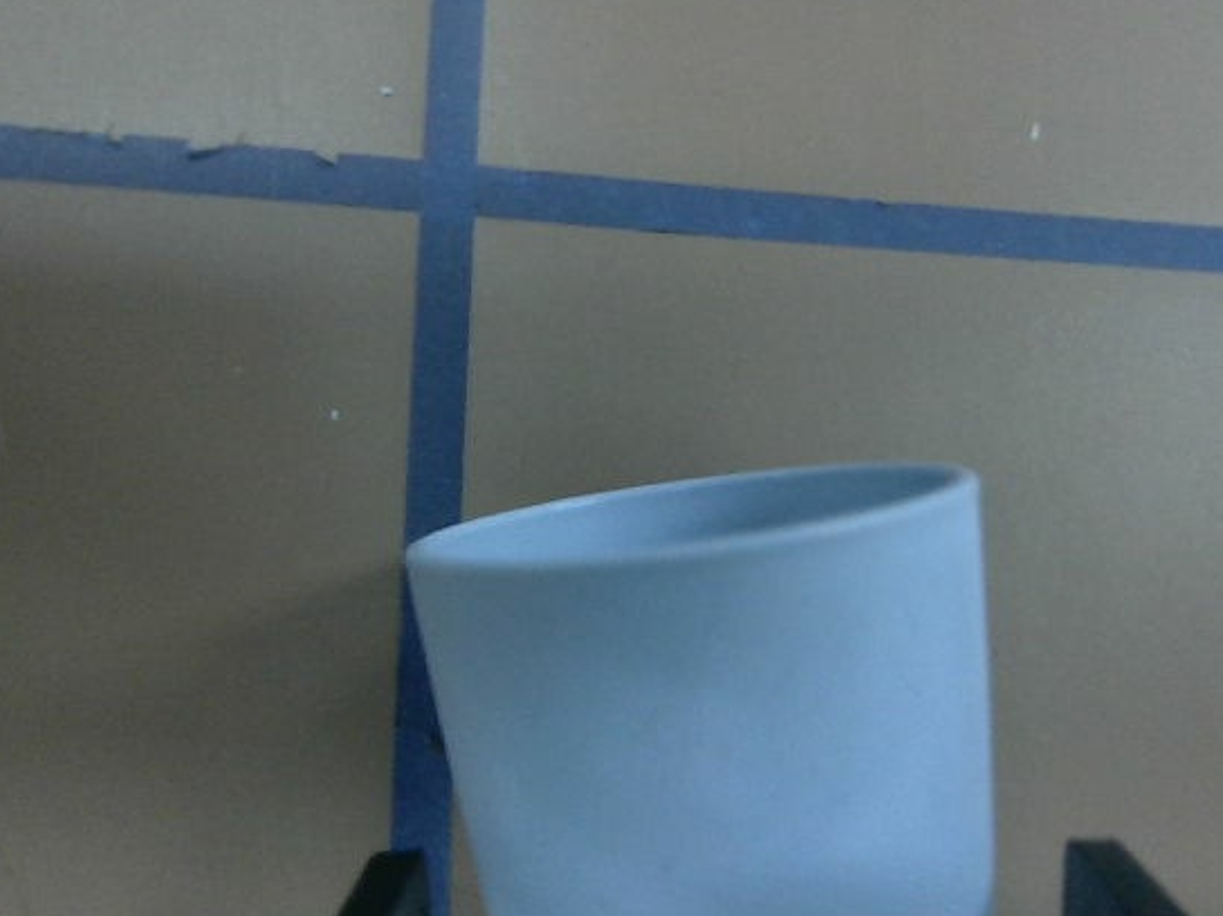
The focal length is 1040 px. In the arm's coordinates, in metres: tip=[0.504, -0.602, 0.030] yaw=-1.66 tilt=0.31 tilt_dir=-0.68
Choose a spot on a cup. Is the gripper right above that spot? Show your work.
Cup: at (714, 742)
Going straight down, the gripper lands at: (739, 870)
Gap right in the picture ~ -0.006 m
Gap up in the picture ~ 0.020 m
Picture right, in the arm's axes = (cos(yaw), sin(yaw)) = (cos(-1.66), sin(-1.66)) = (-0.089, -0.996)
Picture up, in the arm's axes = (-sin(yaw), cos(yaw)) = (0.996, -0.089)
Move = gap right * picture right + gap up * picture up = -0.006 * (-0.089, -0.996) + 0.020 * (0.996, -0.089) = (0.020, 0.004) m
New position = tip + move = (0.504, -0.602) + (0.020, 0.004) = (0.524, -0.598) m
Length of the move = sqrt(0.020**2 + 0.004**2) = 0.02040 m
Lined up (within 0.02 m)? 0.02040 >= 0.02, so no
